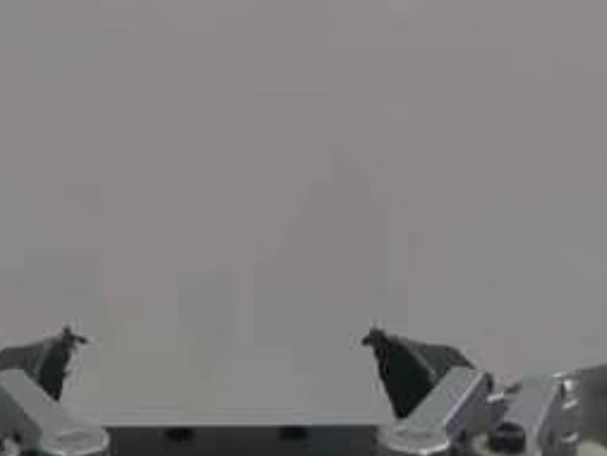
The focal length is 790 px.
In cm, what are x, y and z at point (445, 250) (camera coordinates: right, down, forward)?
(11.7, 1.8, 70.1)

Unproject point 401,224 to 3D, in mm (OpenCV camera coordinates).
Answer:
(80, -4, 694)

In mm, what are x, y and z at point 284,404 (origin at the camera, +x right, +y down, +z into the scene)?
(-19, 149, 692)

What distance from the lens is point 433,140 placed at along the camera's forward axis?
2.273 ft

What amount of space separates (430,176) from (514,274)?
110 mm

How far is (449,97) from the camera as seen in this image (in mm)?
692

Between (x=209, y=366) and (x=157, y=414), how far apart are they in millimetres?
61

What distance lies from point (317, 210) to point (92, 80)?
219mm

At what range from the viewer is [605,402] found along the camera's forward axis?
0.546 metres

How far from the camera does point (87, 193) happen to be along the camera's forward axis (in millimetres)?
644

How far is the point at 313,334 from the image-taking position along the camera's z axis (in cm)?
69.0

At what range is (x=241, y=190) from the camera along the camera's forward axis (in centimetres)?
66.8

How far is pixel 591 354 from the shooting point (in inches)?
28.41

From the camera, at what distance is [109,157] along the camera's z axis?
25.37 inches

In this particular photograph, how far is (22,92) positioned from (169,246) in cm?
17.8

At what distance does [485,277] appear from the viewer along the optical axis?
0.708 metres

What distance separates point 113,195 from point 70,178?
0.039 metres

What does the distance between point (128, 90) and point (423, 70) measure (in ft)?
0.823
